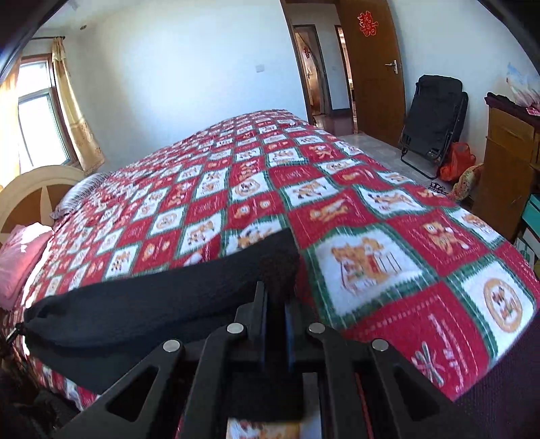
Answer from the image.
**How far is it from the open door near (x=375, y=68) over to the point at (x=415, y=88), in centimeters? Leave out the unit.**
54

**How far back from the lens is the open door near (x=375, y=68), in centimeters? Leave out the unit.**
152

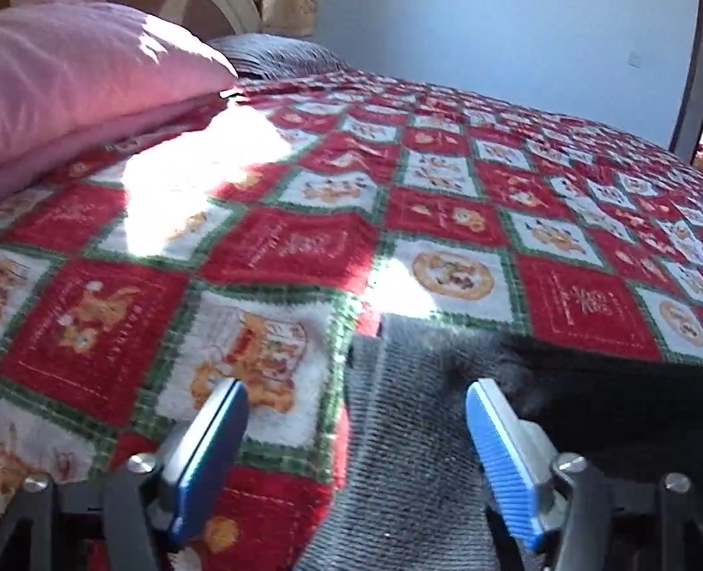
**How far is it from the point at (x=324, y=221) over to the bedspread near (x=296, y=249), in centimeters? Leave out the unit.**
4

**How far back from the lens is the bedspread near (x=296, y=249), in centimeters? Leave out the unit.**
24

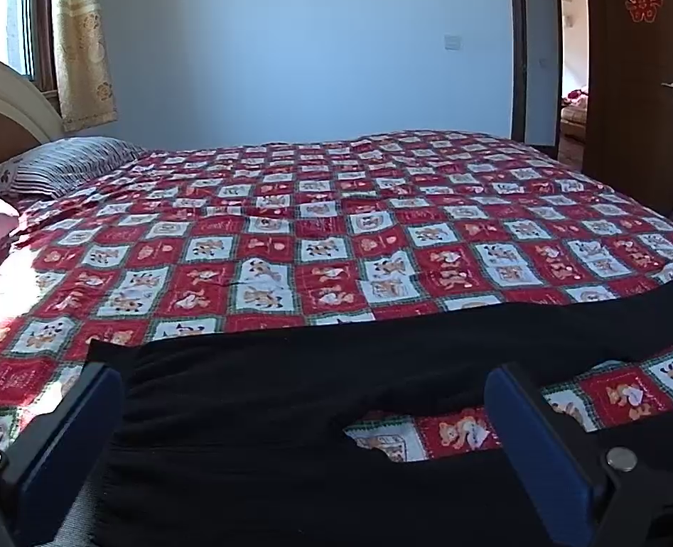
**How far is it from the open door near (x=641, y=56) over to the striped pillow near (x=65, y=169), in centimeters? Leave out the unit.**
307

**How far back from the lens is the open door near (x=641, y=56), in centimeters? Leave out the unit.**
198

